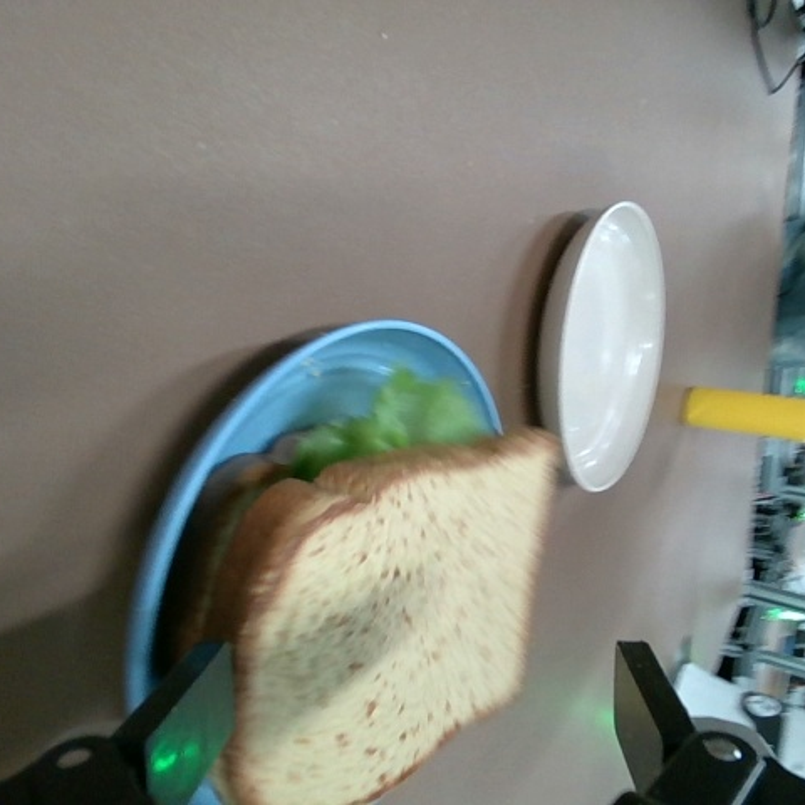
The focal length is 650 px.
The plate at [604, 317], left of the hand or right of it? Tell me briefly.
The side of the gripper that the plate at [604, 317] is on is the right.
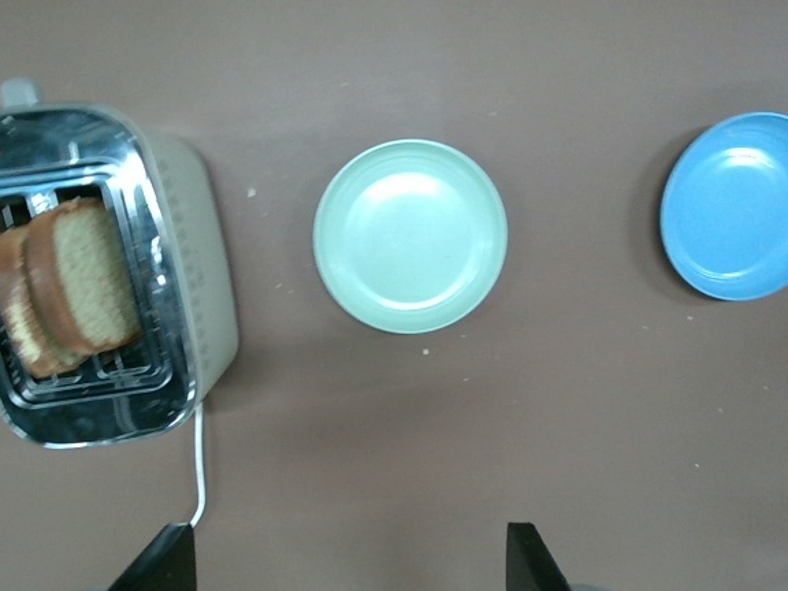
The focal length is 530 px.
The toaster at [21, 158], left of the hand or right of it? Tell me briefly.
The side of the gripper that the toaster at [21, 158] is on is the left.
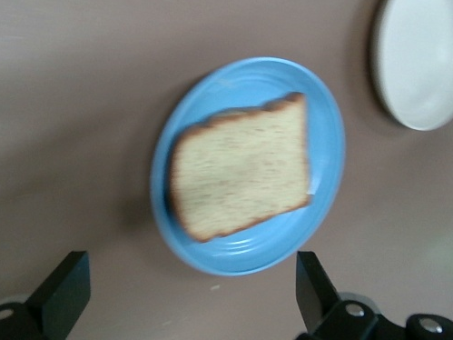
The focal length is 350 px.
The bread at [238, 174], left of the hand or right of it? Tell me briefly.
The side of the gripper that the bread at [238, 174] is on is the right.
